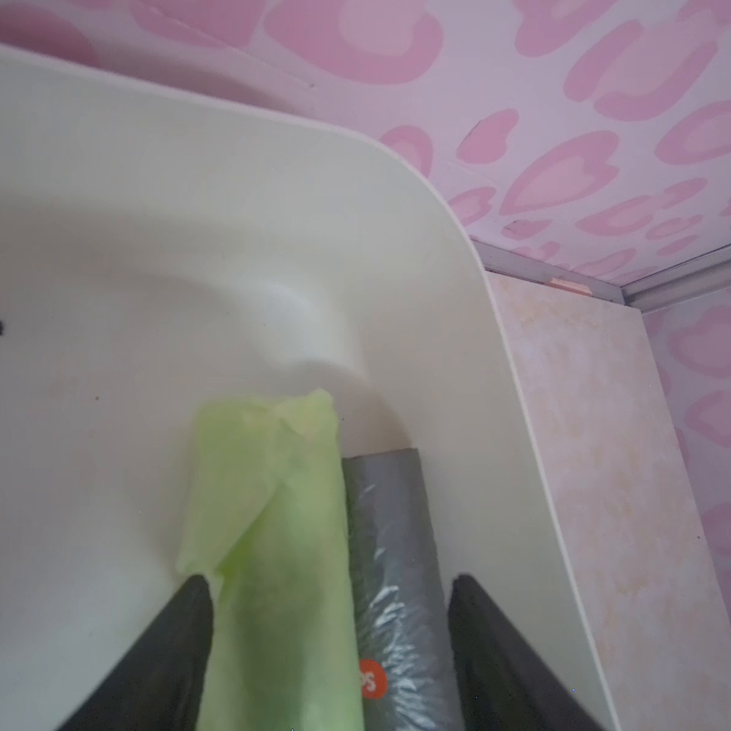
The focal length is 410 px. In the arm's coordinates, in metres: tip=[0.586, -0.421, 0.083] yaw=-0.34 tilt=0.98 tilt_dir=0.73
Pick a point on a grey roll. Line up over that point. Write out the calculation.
Grey roll: at (392, 537)
Spot straight below the gripper: (228, 571)
Offset right in the picture ≈ 0.040 m
Offset up in the picture ≈ 0.011 m
Picture right, in the arm's axes = (cos(yaw), sin(yaw)) = (cos(-0.34), sin(-0.34)) = (0.943, -0.333)
Picture up, in the arm's axes = (-sin(yaw), cos(yaw)) = (0.333, 0.943)
Move = offset right × picture right + offset up × picture up = 0.040 × (0.943, -0.333) + 0.011 × (0.333, 0.943) = (0.041, -0.003) m
New position = tip + move = (0.586, -0.421) + (0.041, -0.003) = (0.627, -0.424) m
Length of the move = √(0.041² + (-0.003)²) = 0.041 m
Lined up before the move (within 0.02 m)? 0.041 ≥ 0.02, so no
